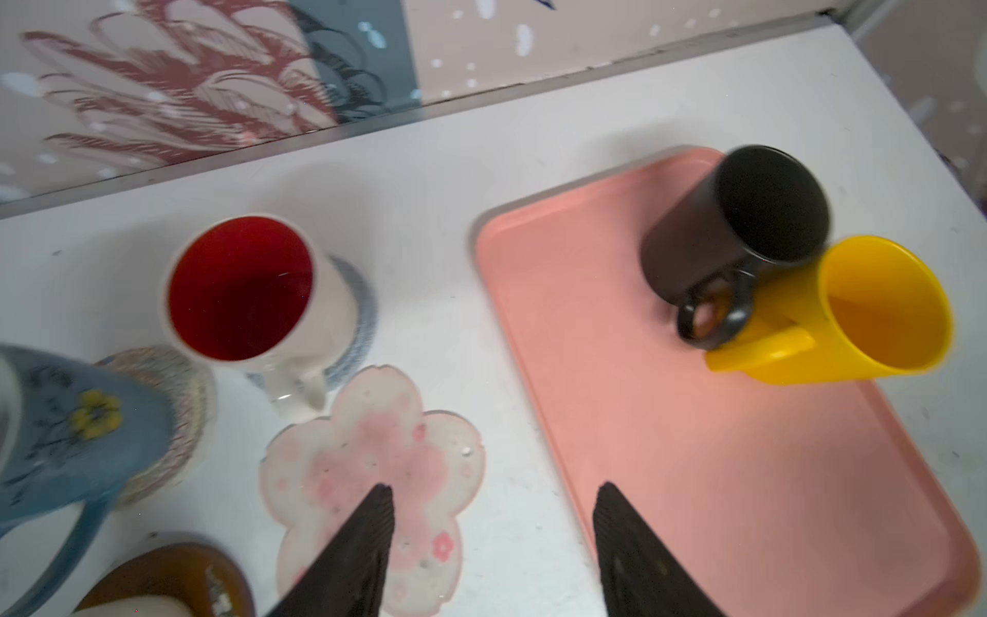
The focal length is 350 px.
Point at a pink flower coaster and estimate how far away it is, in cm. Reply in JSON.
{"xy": [392, 444], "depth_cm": 25.3}
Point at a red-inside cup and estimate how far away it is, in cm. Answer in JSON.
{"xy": [211, 288], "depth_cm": 21.7}
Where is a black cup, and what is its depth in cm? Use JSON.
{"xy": [731, 251], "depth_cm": 21.7}
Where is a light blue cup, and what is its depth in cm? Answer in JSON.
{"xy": [84, 422], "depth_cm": 17.1}
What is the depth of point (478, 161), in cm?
32.9
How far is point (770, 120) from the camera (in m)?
0.371
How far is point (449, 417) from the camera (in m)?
0.262
